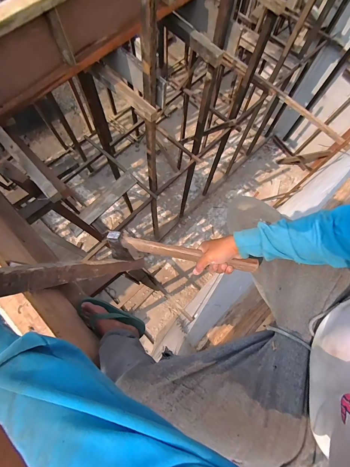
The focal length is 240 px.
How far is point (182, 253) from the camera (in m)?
0.506
